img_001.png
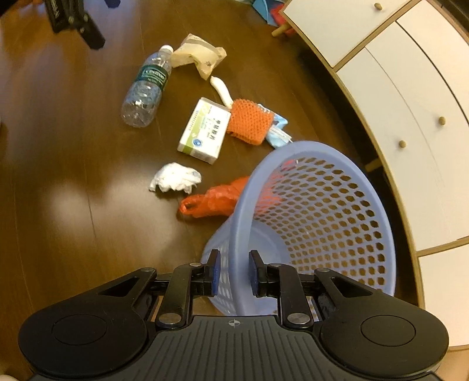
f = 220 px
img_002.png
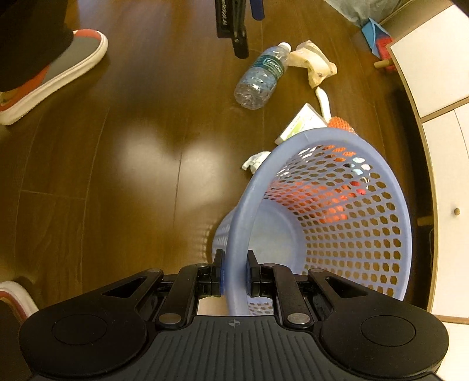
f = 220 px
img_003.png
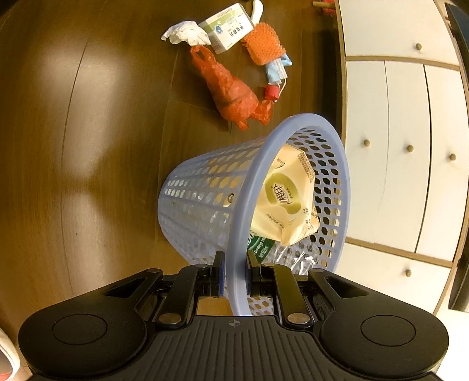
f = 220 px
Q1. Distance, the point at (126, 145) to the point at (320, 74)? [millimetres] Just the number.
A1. 794

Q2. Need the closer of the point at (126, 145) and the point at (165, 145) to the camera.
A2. point at (126, 145)

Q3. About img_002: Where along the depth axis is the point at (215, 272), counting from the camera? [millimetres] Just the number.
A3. 99

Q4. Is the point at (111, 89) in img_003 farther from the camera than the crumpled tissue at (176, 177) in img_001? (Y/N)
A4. N

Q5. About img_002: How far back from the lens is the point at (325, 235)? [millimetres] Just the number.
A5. 252

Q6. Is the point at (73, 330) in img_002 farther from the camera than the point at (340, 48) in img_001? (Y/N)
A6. N

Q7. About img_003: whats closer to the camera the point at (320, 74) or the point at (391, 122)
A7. point at (391, 122)

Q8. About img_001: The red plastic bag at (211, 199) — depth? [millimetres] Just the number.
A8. 329

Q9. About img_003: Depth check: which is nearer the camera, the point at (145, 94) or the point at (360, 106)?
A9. point at (145, 94)

